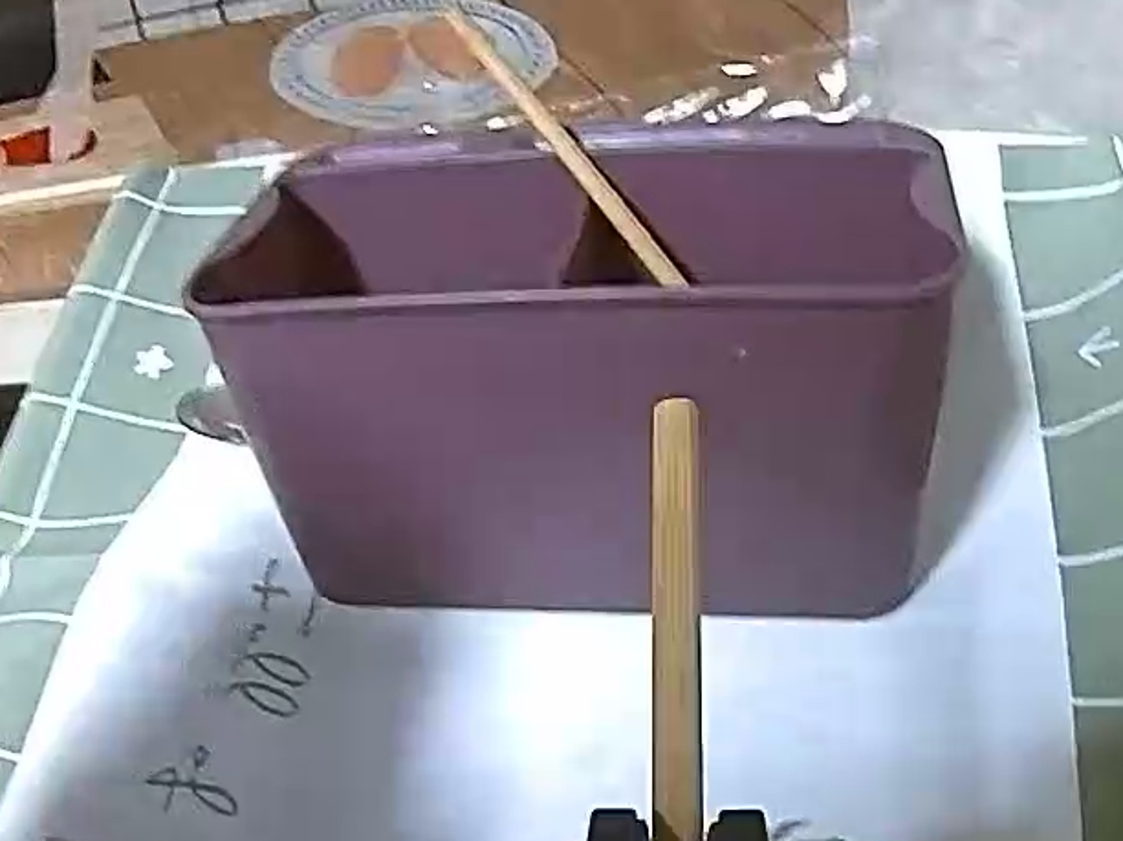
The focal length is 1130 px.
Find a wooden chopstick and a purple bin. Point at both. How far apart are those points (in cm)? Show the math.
Wooden chopstick: at (552, 131), depth ≈ 28.5 cm
Purple bin: at (440, 345), depth ≈ 24.8 cm
Difference in the image plane ≈ 6.9 cm
Depth difference = 28.5 - 24.8 = 3.7 cm
Distance = √(difference in the image plane² + depth difference²) = √(6.9² + 3.7²) = 7.8 cm
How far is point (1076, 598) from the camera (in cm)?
29.8
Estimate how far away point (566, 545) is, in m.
0.293
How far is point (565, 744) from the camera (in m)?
0.285
